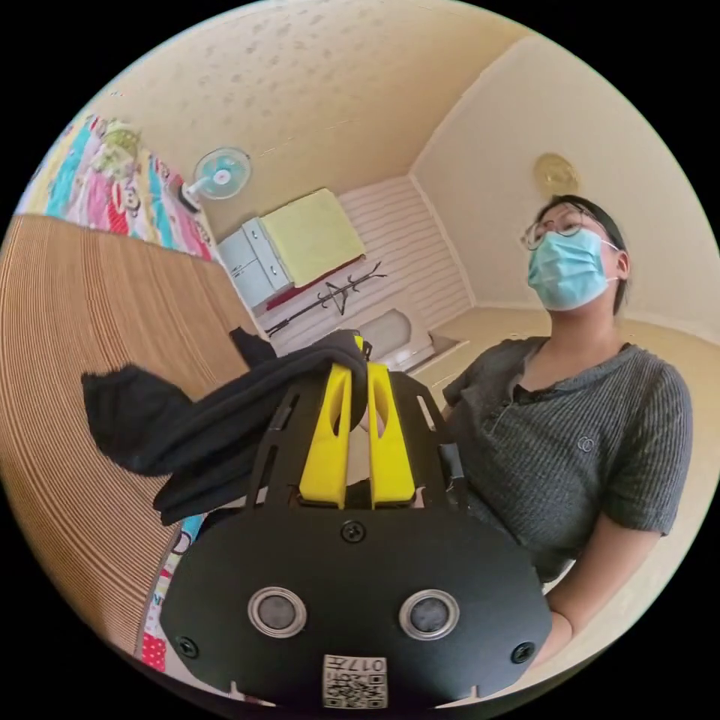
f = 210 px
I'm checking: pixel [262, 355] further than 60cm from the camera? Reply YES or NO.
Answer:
YES
